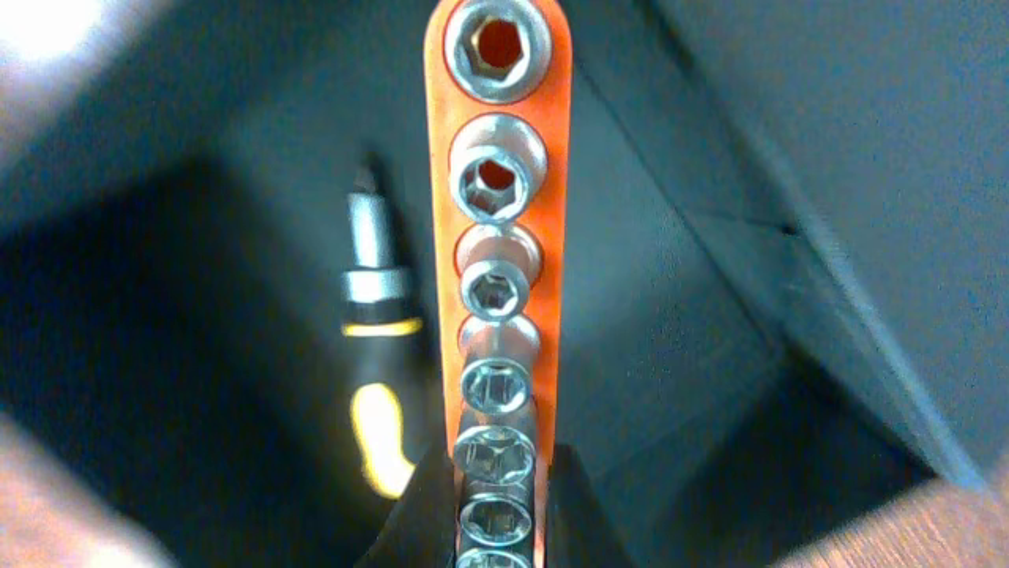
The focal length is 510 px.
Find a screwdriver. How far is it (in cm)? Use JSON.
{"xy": [383, 324], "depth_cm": 17.4}
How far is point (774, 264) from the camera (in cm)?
13.9
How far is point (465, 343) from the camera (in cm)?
7.4
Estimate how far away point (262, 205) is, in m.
0.188
